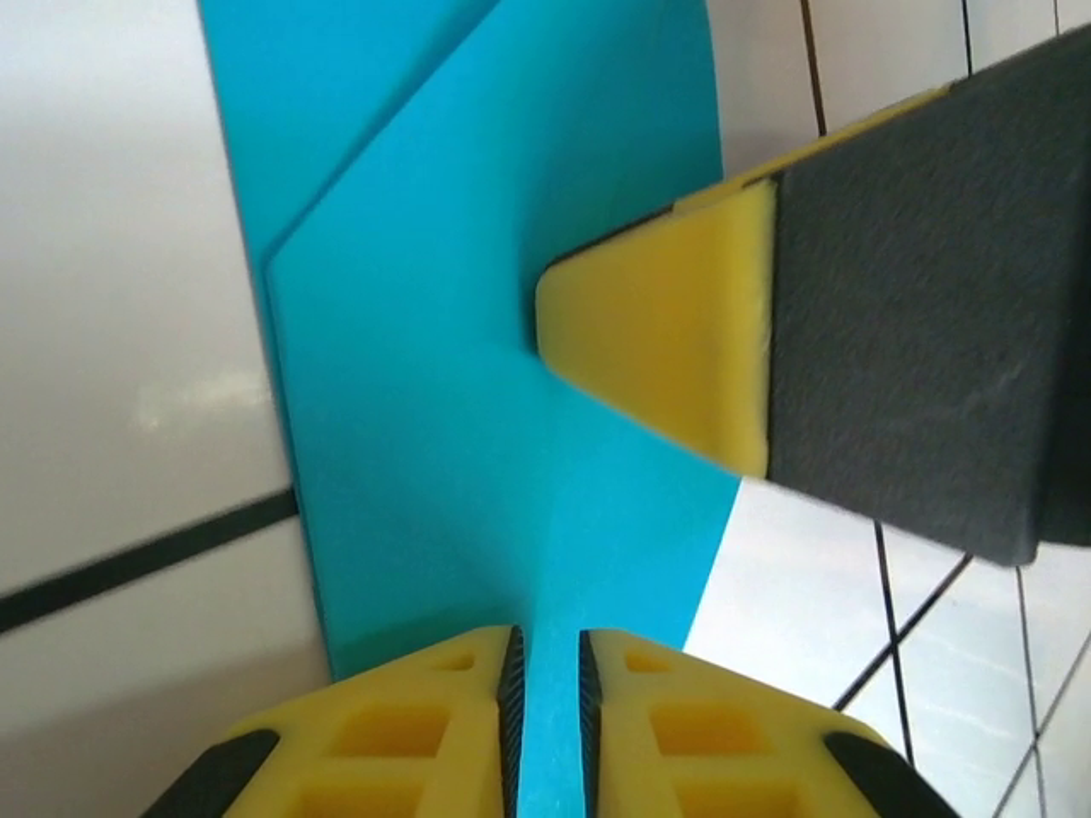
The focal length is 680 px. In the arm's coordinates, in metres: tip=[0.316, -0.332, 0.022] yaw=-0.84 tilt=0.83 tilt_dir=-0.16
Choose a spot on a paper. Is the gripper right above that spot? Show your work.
Paper: at (444, 339)
Going straight down, the gripper lands at: (503, 638)
Offset right in the picture ≈ -0.011 m
Offset up in the picture ≈ 0.045 m
Picture right, in the arm's axes = (cos(yaw), sin(yaw)) = (cos(-0.84), sin(-0.84)) = (0.667, -0.745)
Picture up, in the arm's axes = (-sin(yaw), cos(yaw)) = (0.745, 0.667)
Move = offset right × picture right + offset up × picture up = -0.011 × (0.667, -0.745) + 0.045 × (0.745, 0.667) = (0.026, 0.038) m
Goal = tip + move = (0.316, -0.332) + (0.026, 0.038) = (0.342, -0.294) m
Distance to move = √(0.026² + 0.038²) = 0.046 m
Lined up (within 0.02 m)? 0.046 ≥ 0.02, so no
